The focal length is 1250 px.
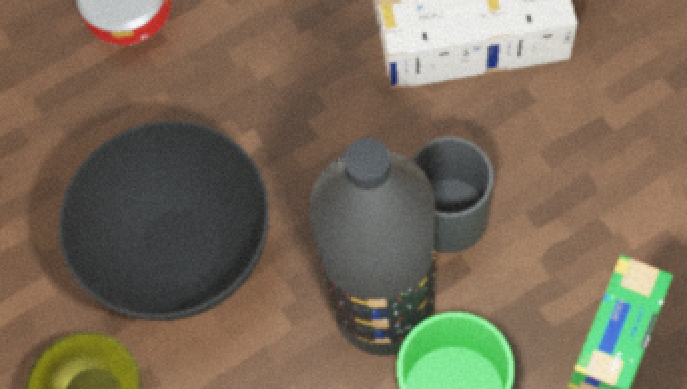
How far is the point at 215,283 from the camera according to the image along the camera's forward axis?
3.608 ft

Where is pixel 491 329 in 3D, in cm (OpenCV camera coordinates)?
(11.8, 10.7, 98.1)

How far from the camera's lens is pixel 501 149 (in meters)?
1.142

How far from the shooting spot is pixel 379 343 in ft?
3.408

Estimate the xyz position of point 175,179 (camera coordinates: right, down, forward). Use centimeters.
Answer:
(-15.2, -1.3, 113.3)

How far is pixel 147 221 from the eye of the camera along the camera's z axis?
1132 millimetres

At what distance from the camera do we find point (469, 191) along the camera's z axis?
3.687ft

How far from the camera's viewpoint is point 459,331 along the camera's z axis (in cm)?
102.5

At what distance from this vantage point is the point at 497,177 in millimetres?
1132

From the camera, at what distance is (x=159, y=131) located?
3.603 feet
